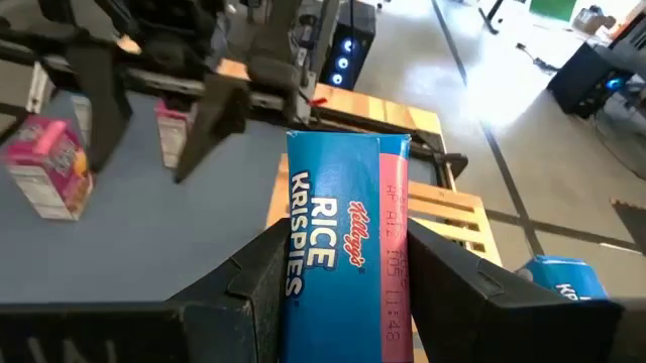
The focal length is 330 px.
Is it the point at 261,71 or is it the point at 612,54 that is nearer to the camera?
the point at 261,71

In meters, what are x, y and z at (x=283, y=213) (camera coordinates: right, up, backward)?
(-0.038, -0.034, -0.327)

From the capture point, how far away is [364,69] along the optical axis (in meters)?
2.610

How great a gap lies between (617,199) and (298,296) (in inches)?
117.58

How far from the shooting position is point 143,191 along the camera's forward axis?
1.624 ft

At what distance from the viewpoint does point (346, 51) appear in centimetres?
197.9

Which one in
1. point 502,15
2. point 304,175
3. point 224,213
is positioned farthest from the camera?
point 502,15

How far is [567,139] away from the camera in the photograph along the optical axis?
2626mm

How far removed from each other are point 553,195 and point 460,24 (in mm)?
2503

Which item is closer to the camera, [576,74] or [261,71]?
[261,71]

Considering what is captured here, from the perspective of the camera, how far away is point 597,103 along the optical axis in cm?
286.4

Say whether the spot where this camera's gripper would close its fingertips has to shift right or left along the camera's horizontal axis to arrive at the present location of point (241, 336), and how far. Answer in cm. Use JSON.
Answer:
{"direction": "left", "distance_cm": 2.4}

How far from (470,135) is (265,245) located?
2515 mm

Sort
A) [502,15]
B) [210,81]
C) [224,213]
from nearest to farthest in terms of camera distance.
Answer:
[210,81] < [224,213] < [502,15]

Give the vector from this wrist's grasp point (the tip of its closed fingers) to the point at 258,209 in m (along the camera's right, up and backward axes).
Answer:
(-0.109, -0.030, -0.413)

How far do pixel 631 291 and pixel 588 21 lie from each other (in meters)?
3.467

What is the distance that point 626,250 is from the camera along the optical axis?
191.9 centimetres

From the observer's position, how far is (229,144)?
59.9 cm

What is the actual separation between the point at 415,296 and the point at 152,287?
1.331ft

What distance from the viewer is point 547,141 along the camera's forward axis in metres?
2.526

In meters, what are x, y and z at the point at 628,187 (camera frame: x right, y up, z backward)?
(2.247, -0.063, -2.375)

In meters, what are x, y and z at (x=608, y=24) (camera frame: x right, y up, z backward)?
(3.180, 1.703, -3.601)

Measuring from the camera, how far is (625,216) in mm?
2140

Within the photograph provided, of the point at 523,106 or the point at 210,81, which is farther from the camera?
the point at 523,106

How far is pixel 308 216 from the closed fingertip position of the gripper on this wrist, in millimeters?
23

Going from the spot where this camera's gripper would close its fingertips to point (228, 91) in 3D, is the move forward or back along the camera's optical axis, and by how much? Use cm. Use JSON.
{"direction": "forward", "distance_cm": 11.8}

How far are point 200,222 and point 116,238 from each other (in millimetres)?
108
